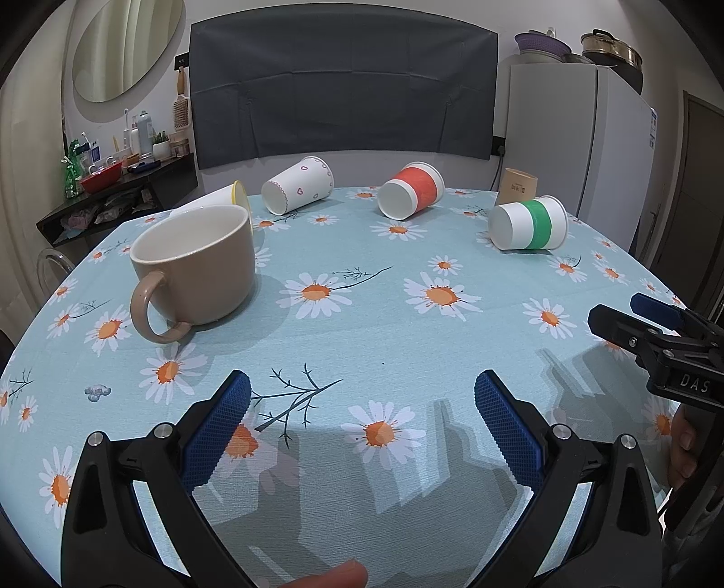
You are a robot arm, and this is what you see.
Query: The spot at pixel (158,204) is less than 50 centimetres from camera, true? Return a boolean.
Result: false
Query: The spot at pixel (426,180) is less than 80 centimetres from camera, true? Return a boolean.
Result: true
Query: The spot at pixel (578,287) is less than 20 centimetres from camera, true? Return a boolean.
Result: false
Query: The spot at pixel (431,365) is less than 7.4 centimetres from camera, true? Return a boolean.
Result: false
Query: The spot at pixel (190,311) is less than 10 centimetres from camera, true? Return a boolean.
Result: false
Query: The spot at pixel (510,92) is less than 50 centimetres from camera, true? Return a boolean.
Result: false
